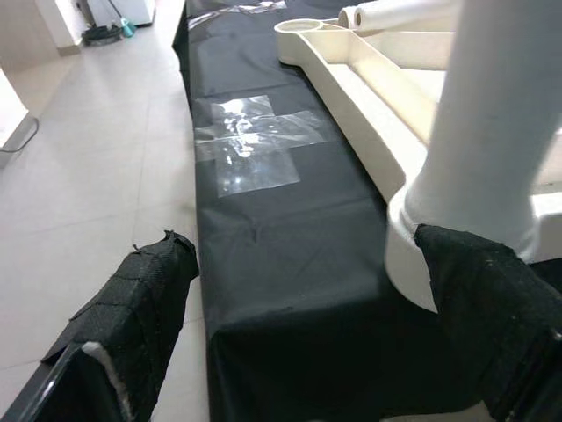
Query: Which object lies further away from the lens, the point at (320, 263) or the point at (548, 345)?
Result: point at (320, 263)
Query: Find the distance between the point at (509, 287) and the point at (530, 273). Measure in cm. Digits only.
Result: 0.6
Query: Compared with the point at (496, 253), is the point at (212, 303) closer to the camera? True or false?
Result: False.
Query: Can you tell me whether the point at (378, 396) or the point at (530, 273) is closer to the camera?
Result: point at (530, 273)
Query: Tell me how far it is between the point at (496, 253) and the point at (320, 263). Measure in cm. Digits only.
Result: 12.6
Query: How far does the point at (509, 287) lie from the point of view of this shot? Measure in cm. Digits only.
Result: 6.8
Query: Not the pixel distance, the real one: how far is the point at (548, 345) from the point at (378, 396)? Measure in cm. Digits only.
Result: 18.1
